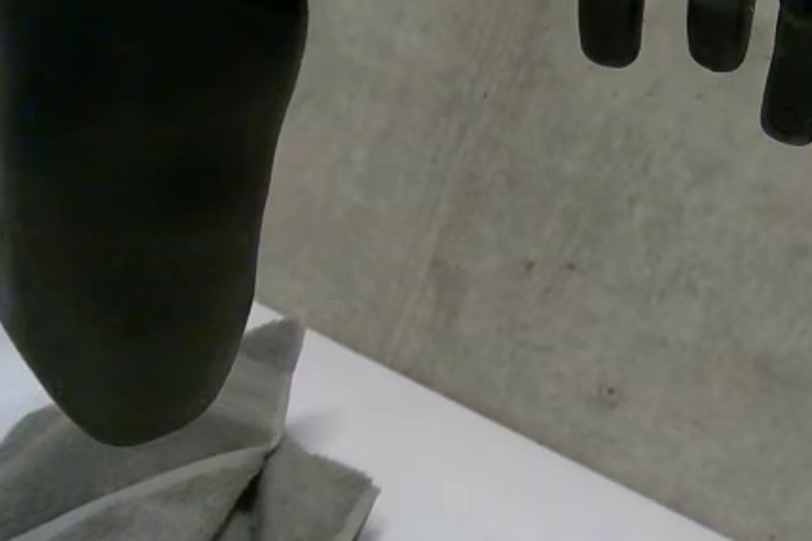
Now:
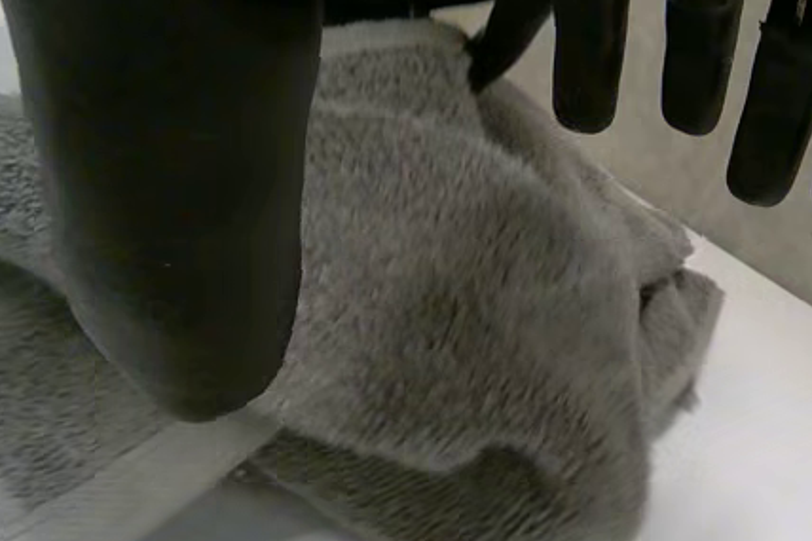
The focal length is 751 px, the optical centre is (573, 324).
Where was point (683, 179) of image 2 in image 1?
[373, 318]
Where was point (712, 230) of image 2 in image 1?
[407, 366]
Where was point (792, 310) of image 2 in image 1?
[486, 442]
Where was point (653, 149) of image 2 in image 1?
[339, 291]
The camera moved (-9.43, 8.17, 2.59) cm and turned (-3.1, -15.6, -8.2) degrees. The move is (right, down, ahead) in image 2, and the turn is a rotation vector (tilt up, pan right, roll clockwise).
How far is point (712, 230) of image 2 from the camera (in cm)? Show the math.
Match in image 1: (407, 366)
Lens distortion: small
Without the rotation = (407, 366) rotated by (3.1, 15.6, 8.2) degrees = (612, 316)
Disparity in x = 612 - 712 = -100 px
Pixels from centre = 612 - 573 = 39 px
Depth = (focal length · move right - pixels from centre · move ahead) / disparity = (751 · (-9.43) - 39 · 2.59) / (-100) = (-7081.93 - 101.01) / (-100) = -7182.94 / (-100) = 71.8 cm
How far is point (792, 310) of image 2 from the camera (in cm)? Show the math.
Match in image 1: (486, 442)
Lens distortion: small
Without the rotation = (486, 442) rotated by (3.1, 15.6, 8.2) degrees = (678, 402)
Disparity in x = 678 - 792 = -114 px
Pixels from centre = 678 - 573 = 105 px
Depth = (focal length · move right - pixels from centre · move ahead) / disparity = (751 · (-9.43) - 105 · 2.59) / (-114) = (-7081.93 - 271.95) / (-114) = -7353.88 / (-114) = 64.5 cm
